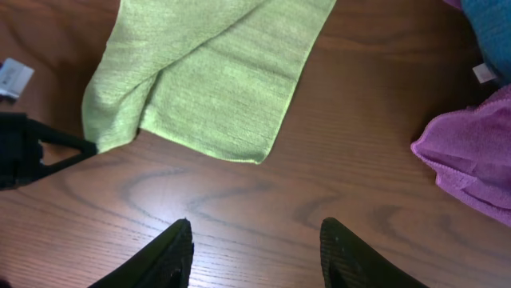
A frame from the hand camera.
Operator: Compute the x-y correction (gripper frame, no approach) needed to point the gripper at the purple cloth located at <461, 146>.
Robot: Aligning the claw with the purple cloth located at <461, 146> in the gripper frame takes 23.1 centimetres to the right and 5.1 centimetres down.
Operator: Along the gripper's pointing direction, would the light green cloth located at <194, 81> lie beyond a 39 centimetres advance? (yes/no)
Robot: No
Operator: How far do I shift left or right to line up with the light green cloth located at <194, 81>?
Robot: 7.8 centimetres to the left, roughly.
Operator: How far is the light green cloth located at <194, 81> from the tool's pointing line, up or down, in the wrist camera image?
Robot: 0.4 centimetres up relative to the gripper axis.
